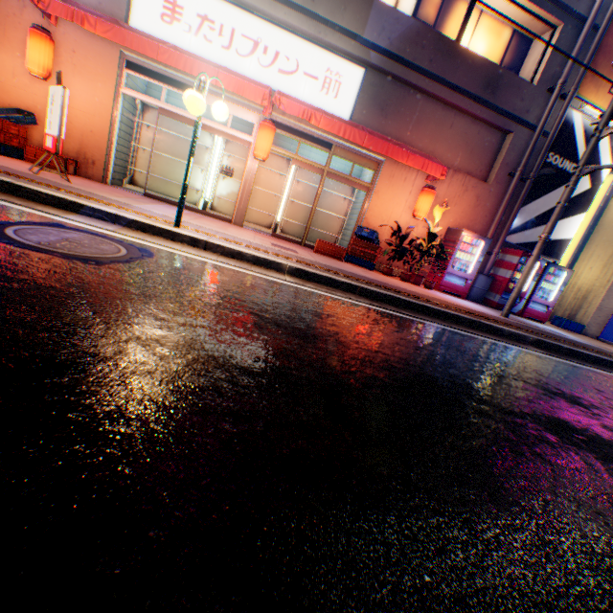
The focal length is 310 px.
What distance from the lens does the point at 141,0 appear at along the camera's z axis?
756cm

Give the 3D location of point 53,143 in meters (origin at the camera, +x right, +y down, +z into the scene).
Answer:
(-4.90, -3.16, 5.93)

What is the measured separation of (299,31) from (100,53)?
16.6 ft

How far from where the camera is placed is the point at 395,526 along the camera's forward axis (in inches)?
47.1

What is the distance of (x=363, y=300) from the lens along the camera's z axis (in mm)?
5480

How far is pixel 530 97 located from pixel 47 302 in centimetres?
1310

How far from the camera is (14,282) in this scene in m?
2.08

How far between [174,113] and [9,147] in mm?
3882

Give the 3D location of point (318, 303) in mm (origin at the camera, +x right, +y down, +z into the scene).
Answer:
(166, -47, 4262)

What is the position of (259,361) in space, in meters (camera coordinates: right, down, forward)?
(-0.33, 0.38, 2.11)

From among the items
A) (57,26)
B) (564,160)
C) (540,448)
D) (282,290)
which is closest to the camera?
(540,448)

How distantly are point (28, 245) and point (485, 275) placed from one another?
1180 cm

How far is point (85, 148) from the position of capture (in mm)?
8133

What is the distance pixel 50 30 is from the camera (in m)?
7.30

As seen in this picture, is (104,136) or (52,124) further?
(104,136)

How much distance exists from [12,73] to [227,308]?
9.67 m

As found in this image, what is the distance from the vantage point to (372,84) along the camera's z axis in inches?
352

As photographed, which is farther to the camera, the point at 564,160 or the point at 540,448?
the point at 564,160

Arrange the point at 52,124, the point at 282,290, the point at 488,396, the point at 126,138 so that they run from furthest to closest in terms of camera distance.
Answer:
the point at 126,138, the point at 52,124, the point at 282,290, the point at 488,396

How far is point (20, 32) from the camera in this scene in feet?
23.7

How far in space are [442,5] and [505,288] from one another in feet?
29.4

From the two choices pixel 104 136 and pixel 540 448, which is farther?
pixel 104 136

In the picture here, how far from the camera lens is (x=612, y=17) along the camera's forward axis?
8.95 metres
